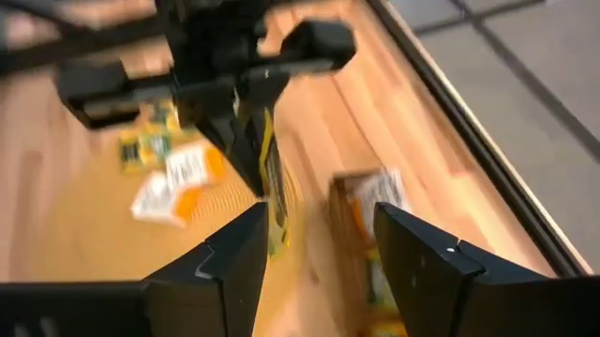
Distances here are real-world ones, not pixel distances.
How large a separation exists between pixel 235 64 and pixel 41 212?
430mm

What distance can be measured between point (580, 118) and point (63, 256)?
1.98 metres

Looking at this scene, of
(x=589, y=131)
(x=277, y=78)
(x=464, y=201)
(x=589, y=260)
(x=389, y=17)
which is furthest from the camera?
(x=589, y=131)

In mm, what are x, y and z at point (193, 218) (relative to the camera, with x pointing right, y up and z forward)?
(-142, -71, 416)

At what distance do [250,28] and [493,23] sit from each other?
2091 millimetres

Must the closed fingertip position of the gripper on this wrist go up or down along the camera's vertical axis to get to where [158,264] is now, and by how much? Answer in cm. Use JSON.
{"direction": "down", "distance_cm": 10.8}

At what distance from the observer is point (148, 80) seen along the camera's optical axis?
0.18 m

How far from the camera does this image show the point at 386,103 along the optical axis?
494 millimetres

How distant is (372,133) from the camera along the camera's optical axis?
1.539 feet

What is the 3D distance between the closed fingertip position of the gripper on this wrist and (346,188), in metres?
0.27

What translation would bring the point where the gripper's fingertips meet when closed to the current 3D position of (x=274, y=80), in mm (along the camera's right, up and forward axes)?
(-25, 72, 80)

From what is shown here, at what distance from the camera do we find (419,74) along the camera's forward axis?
515 millimetres

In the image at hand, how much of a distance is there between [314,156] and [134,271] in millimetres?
285

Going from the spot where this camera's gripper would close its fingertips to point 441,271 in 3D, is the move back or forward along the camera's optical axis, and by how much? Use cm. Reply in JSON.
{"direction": "back", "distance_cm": 4.1}

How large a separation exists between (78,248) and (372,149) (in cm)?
43.1

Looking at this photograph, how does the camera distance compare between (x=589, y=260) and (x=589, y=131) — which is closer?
(x=589, y=260)

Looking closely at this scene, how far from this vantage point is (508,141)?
4.559 feet

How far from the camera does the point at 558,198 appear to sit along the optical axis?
1.26 m

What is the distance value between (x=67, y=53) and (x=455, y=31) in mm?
1869

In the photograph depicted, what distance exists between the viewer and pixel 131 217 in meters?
0.42

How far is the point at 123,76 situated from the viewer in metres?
0.16

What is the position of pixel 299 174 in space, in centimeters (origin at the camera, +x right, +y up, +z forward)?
(0.2, -1.2, 44.2)

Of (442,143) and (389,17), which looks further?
(389,17)

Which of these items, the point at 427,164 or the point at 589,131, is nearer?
the point at 427,164

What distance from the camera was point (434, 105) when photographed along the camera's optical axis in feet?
1.60

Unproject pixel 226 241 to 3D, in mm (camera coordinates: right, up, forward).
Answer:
(-18, -18, 75)

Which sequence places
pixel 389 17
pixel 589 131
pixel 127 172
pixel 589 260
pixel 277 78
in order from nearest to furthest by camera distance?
1. pixel 277 78
2. pixel 127 172
3. pixel 389 17
4. pixel 589 260
5. pixel 589 131
